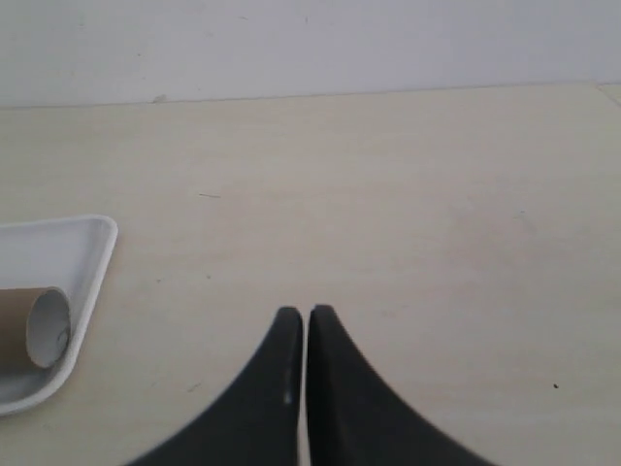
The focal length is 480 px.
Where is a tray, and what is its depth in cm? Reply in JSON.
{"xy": [63, 252], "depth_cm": 41.9}
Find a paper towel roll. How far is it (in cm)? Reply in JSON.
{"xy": [35, 324], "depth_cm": 31.6}
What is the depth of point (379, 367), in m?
0.31
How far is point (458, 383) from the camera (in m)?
0.29
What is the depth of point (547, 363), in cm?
30.3
